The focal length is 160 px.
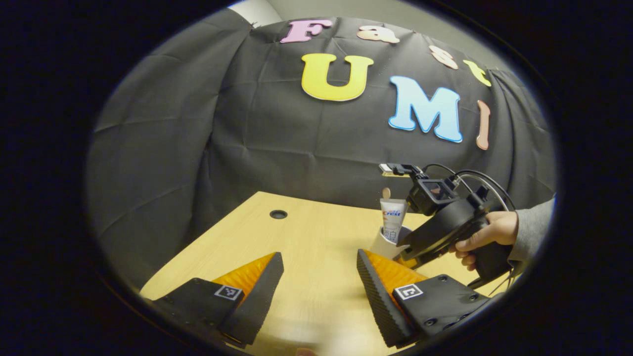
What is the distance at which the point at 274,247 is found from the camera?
13.27 inches

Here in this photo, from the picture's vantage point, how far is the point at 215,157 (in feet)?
2.439

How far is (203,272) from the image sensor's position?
20.1 centimetres

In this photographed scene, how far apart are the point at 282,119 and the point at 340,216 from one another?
0.547 meters

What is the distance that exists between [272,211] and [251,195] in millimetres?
338

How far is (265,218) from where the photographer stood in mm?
466

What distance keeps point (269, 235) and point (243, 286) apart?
0.327 meters

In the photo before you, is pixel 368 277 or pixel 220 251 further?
pixel 220 251

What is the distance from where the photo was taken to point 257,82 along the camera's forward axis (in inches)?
24.79

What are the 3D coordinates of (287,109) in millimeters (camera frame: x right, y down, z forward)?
(-141, -382, 665)

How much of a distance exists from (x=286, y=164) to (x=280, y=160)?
3.8 centimetres

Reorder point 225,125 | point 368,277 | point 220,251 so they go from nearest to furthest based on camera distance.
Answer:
point 368,277 → point 220,251 → point 225,125

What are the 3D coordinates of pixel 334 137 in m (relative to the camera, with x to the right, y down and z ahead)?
(0.073, -0.219, 0.676)

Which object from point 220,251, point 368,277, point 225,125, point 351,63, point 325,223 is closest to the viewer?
point 368,277

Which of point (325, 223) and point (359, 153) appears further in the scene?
point (359, 153)

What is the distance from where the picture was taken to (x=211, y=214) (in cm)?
82.2

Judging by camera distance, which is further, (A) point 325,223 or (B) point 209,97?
(B) point 209,97

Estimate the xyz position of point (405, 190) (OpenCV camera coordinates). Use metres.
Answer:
(0.419, 0.049, 0.669)

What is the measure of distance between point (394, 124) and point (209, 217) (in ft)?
3.935

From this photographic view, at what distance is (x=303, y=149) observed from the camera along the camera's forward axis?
704 millimetres

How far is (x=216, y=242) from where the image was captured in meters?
0.305

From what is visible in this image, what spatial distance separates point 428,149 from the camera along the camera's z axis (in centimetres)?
60.5

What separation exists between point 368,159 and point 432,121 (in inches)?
16.19
